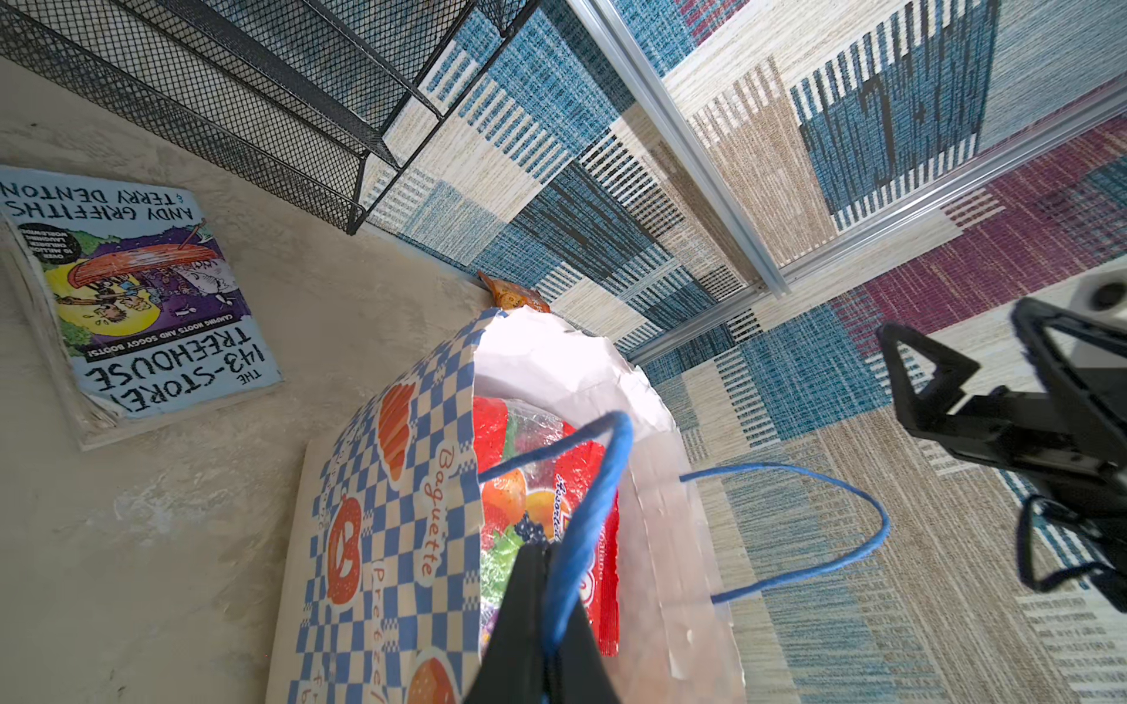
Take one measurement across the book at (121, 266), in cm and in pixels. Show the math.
True size: about 20.1 cm
Opposite edges: (85, 177), (183, 416)
Apparent size = sqrt((183 - 85)^2 + (416 - 177)^2) = 258 px
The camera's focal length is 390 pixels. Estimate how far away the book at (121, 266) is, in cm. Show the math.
Distance from the camera = focal length * true size / apparent size = 390 * 20.1 / 258 = 30.4 cm
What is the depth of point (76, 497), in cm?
25.9
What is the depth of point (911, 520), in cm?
64.3
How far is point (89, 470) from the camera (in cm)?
26.8
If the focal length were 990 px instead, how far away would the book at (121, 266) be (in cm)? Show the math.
Distance from the camera = focal length * true size / apparent size = 990 * 20.1 / 258 = 77.1 cm
